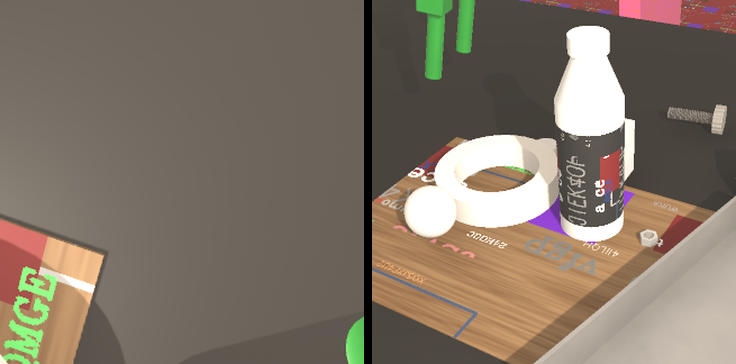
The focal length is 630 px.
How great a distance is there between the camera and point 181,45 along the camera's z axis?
17.6 centimetres

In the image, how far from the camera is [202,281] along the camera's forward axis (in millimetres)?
196

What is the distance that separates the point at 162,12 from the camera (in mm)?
175

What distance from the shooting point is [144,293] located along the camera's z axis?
0.659 feet

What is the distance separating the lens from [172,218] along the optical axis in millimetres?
192

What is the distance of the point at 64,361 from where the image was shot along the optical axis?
21.2 centimetres

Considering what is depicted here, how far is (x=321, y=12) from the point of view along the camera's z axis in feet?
0.547

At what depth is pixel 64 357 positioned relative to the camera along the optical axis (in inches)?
8.34

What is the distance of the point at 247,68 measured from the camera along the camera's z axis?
17.5 cm

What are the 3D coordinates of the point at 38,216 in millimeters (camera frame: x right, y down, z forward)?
(-45, 11, 200)
